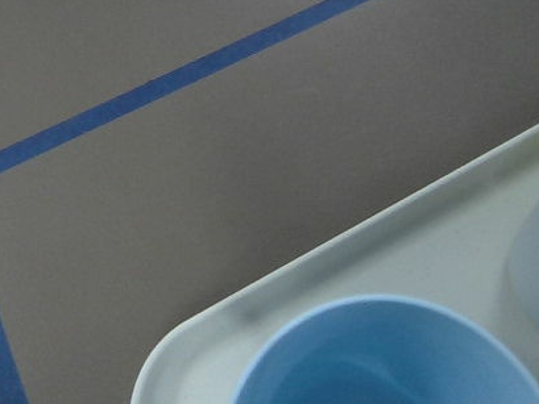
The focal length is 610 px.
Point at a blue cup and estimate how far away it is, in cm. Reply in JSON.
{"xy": [382, 377], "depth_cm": 20.6}
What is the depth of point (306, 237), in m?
0.240
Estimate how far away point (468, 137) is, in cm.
25.3
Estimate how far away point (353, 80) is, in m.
0.267
